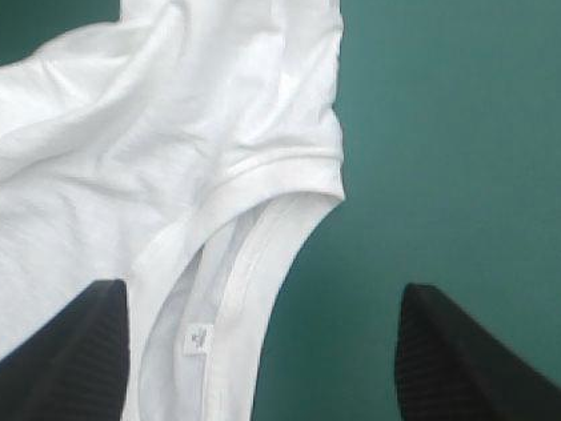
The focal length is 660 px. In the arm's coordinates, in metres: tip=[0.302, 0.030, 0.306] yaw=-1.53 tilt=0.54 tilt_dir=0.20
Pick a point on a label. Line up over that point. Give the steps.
Label: pixel (193, 336)
Going straight down, the gripper lands at: (295, 290)
Gap right in the picture ≈ -0.051 m
Gap up in the picture ≈ -0.024 m
Picture right, in the arm's axes = (cos(yaw), sin(yaw)) = (cos(-1.53), sin(-1.53)) = (0.041, -0.999)
Picture up, in the arm's axes = (-sin(yaw), cos(yaw)) = (0.999, 0.041)
Move = gap right × picture right + gap up × picture up = -0.051 × (0.041, -0.999) + (-0.024) × (0.999, 0.041) = (-0.026, 0.050) m
Goal = tip + move = (0.302, 0.030) + (-0.026, 0.050) = (0.276, 0.080) m
Distance to move = √((-0.026)² + 0.050²) = 0.056 m
Lined up before the move (within 0.02 m)? 0.056 ≥ 0.02, so no
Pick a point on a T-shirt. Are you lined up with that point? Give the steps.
T-shirt: pixel (32, 161)
Going straight down, the gripper lands at: (295, 290)
Gap right in the picture ≈ -0.139 m
Gap up in the picture ≈ 0.065 m
Picture right, in the arm's axes = (cos(yaw), sin(yaw)) = (cos(-1.53), sin(-1.53)) = (0.041, -0.999)
Picture up, in the arm's axes = (-sin(yaw), cos(yaw)) = (0.999, 0.041)
Move = gap right × picture right + gap up × picture up = -0.139 × (0.041, -0.999) + 0.065 × (0.999, 0.041) = (0.059, 0.142) m
Goal = tip + move = (0.302, 0.030) + (0.059, 0.142) = (0.361, 0.172) m
Distance to move = √(0.059² + 0.142²) = 0.154 m
Lined up (within 0.02 m)? 0.154 ≥ 0.02, so no
